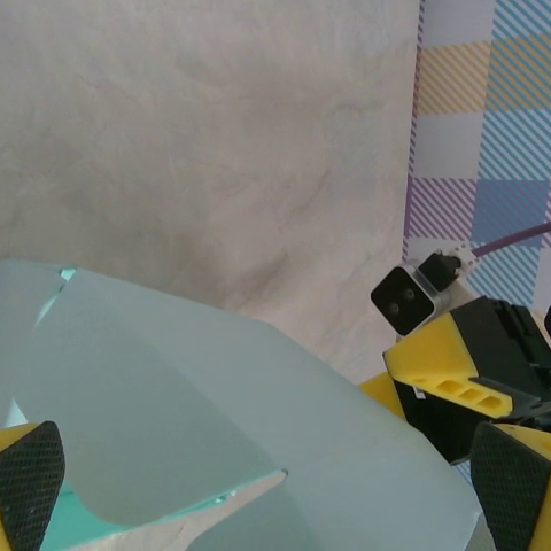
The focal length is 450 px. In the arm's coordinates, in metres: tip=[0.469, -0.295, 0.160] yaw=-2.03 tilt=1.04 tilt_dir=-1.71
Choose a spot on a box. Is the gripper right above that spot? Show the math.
Box: pixel (191, 392)
Going straight down, the gripper lands at: (46, 372)
Gap right in the image: about 0.017 m
Gap up in the image: about -0.003 m
Image right, in the arm's axes = (cos(yaw), sin(yaw)) = (cos(-2.03), sin(-2.03)) = (-0.443, -0.896)
Image up, in the arm's axes = (-sin(yaw), cos(yaw)) = (0.896, -0.443)
Move = gap right * image right + gap up * image up = 0.017 * (-0.443, -0.896) + (-0.003) * (0.896, -0.443) = (-0.010, -0.014) m
Goal = tip + move = (0.469, -0.295) + (-0.010, -0.014) = (0.459, -0.309) m
Distance to move = sqrt((-0.010)^2 + (-0.014)^2) = 0.017 m
Lined up (within 0.02 m)? 0.017 < 0.02, so yes
